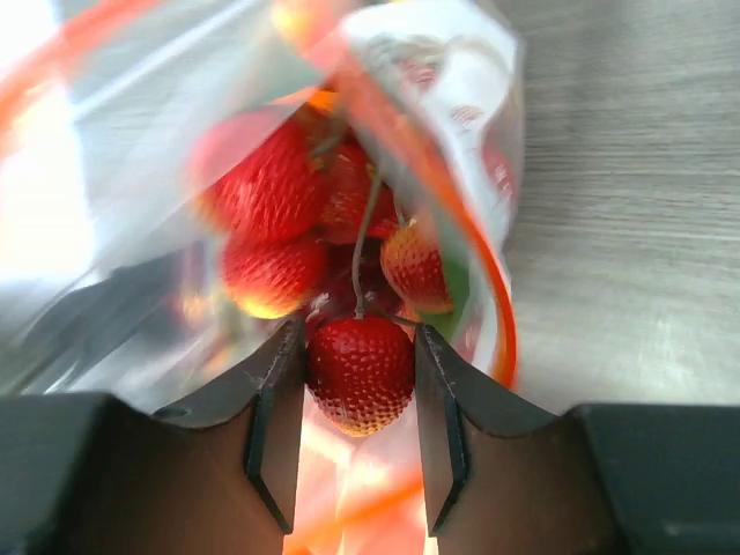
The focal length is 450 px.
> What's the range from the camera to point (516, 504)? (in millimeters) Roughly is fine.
55 millimeters
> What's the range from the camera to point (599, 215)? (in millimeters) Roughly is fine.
212 millimeters
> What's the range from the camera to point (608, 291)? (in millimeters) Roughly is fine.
216 millimeters
